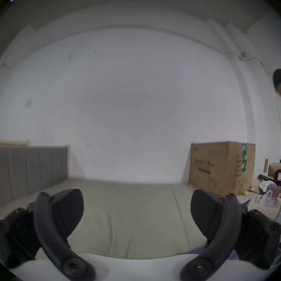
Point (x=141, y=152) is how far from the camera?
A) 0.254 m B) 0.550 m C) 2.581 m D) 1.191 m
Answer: D
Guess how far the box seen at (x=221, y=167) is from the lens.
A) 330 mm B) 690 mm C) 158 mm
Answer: B
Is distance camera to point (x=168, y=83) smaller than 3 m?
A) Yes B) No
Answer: A
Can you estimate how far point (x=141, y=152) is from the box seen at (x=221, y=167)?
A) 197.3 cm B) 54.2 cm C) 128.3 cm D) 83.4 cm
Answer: D
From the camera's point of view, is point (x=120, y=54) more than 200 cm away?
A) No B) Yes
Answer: A
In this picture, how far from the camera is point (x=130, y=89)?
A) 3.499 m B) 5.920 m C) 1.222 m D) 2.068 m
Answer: C
